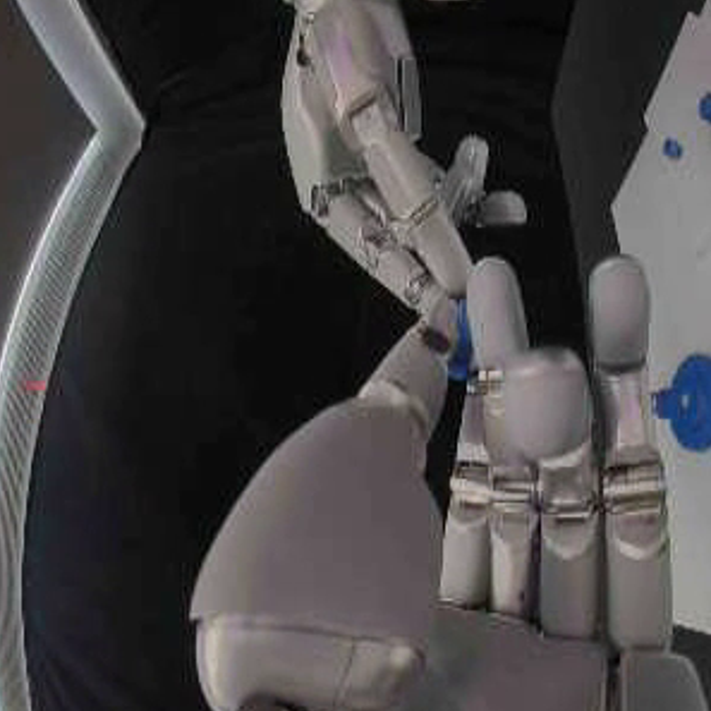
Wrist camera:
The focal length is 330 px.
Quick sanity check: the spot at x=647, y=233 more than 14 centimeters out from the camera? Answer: yes
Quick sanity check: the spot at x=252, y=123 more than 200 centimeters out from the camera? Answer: no
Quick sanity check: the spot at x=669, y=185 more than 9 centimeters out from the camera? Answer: yes
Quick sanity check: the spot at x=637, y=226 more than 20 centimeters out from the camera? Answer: yes
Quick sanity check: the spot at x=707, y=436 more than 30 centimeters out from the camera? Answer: no
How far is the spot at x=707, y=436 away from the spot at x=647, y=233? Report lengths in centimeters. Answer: 18.2 centimeters
